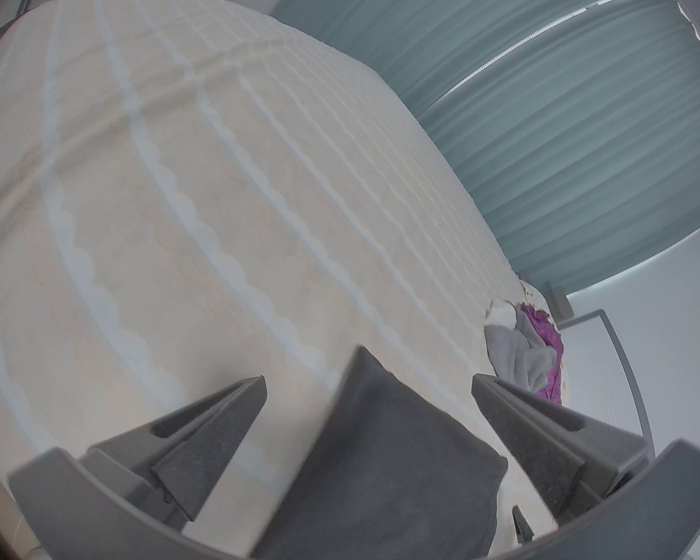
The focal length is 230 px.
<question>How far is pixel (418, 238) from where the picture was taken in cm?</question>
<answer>35.1</answer>
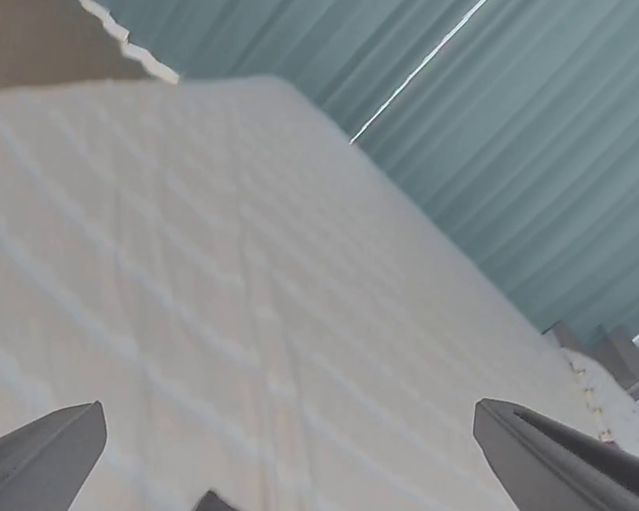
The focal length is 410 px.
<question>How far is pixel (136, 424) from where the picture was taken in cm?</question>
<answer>26.4</answer>
